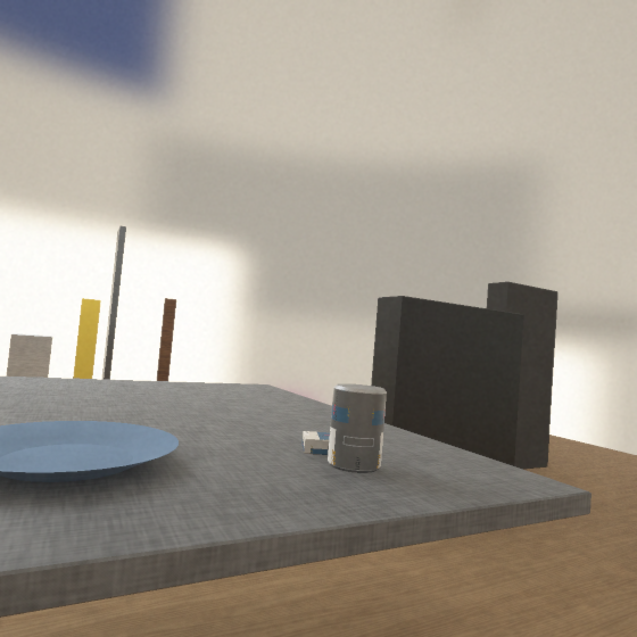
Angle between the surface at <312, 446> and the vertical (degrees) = 0
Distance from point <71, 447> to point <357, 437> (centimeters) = 37.3
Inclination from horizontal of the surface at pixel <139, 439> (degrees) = 24
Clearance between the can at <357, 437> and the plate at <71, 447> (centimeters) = 19.9
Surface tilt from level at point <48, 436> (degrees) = 22
